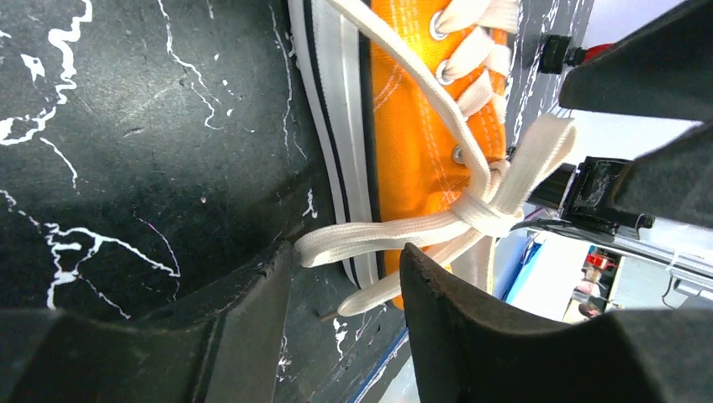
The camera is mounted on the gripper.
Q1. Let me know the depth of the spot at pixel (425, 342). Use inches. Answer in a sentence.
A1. From the viewpoint of this photo, the spot at pixel (425, 342) is 3.7in away.

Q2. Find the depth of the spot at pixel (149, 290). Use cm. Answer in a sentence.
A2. From the lens, the spot at pixel (149, 290) is about 11.3cm away.

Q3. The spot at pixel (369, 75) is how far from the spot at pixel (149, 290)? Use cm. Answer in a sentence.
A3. The spot at pixel (369, 75) lies at a distance from the spot at pixel (149, 290) of about 9.8cm.

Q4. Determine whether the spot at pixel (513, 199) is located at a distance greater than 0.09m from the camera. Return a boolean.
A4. true

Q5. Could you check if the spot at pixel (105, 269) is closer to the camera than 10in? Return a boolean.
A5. true

